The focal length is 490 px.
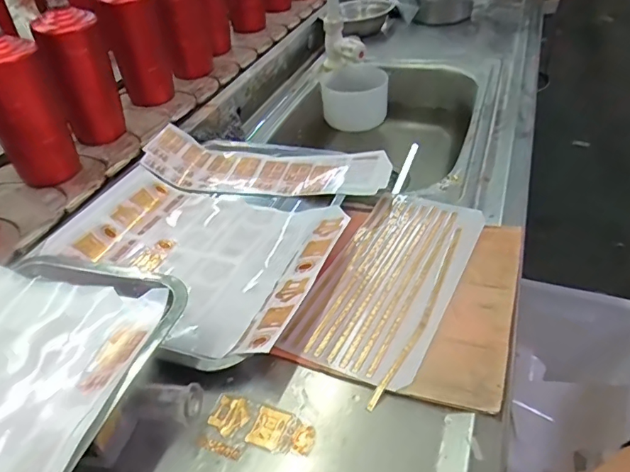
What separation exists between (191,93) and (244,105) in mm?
90

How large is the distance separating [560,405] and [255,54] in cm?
94.7

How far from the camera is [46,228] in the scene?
56.6 cm

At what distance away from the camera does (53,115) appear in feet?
2.00

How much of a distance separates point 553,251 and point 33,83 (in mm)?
1546

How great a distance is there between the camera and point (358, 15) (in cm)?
109.4

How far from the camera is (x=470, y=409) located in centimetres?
36.6

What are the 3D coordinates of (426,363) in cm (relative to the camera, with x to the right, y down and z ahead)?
(9.2, 10.5, 40.2)

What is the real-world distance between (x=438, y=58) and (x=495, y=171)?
17.85 inches

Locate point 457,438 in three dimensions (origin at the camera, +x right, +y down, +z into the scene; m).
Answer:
(0.102, 0.145, 0.351)

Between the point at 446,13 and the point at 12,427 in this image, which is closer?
the point at 12,427

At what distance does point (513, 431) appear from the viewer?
1010mm

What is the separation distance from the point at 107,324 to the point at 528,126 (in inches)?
22.05

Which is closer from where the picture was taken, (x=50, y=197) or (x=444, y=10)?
(x=50, y=197)

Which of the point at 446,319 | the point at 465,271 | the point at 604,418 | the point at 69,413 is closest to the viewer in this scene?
the point at 69,413

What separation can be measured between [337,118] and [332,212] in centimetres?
41.0

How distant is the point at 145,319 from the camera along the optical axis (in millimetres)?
405

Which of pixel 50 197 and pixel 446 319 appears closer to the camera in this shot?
pixel 446 319

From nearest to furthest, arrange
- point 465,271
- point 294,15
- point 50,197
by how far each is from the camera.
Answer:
point 465,271, point 50,197, point 294,15

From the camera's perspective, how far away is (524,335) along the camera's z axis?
1071mm

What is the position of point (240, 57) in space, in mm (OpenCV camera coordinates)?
(-145, -347, 951)

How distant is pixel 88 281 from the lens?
0.45m

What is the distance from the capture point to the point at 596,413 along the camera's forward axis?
1004 mm
